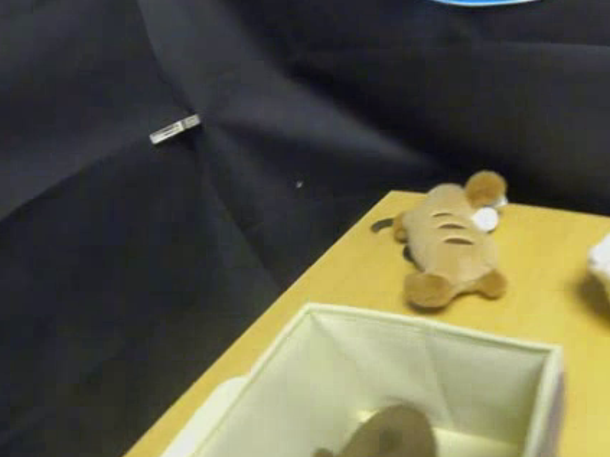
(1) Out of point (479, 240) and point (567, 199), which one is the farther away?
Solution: point (567, 199)
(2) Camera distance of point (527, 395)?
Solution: 264 millimeters
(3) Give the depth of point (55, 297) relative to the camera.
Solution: 767 millimeters
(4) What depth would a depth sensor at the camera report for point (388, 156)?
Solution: 823 millimeters
